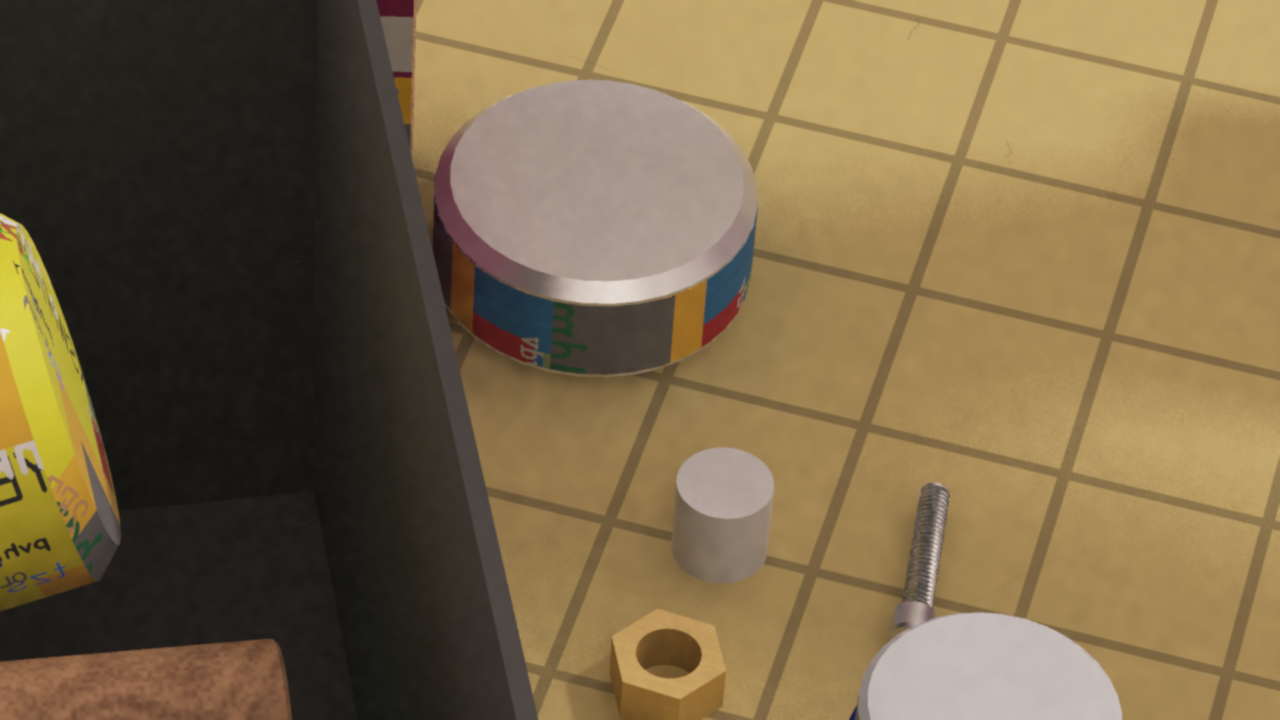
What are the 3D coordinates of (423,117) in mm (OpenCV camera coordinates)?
(-60, -67, 1346)

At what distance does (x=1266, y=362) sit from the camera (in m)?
1.296

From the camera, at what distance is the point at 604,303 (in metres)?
1.255

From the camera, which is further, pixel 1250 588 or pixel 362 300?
pixel 1250 588

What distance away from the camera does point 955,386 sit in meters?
1.284

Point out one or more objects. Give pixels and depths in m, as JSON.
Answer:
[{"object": "bolt", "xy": [922, 561], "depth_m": 1.227}, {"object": "can", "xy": [594, 228], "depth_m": 1.268}]

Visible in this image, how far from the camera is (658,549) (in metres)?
1.238

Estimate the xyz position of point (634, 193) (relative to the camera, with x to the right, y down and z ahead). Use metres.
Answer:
(-0.001, -0.043, 1.278)

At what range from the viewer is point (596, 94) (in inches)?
51.36

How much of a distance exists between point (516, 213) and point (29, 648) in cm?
17.5

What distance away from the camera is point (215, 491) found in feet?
4.052

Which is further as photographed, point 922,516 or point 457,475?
point 922,516

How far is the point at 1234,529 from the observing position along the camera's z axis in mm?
1253

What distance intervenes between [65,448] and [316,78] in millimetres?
191

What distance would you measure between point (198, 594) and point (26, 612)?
43 mm

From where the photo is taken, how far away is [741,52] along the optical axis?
1.372 m

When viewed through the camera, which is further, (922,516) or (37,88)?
(922,516)

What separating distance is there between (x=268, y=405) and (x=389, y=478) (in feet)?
0.488
